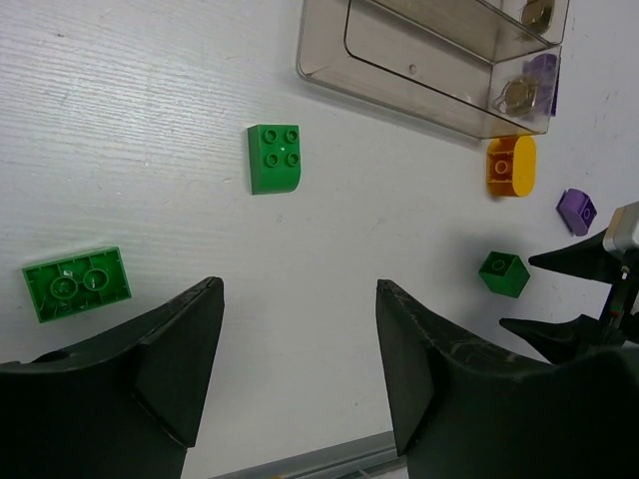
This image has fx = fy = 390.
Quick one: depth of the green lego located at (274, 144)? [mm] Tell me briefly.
269 millimeters from the camera.
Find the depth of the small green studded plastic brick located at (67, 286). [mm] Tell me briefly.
That's 217 millimeters.
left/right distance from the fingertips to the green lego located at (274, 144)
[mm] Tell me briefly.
Should be 22 millimeters to the left.
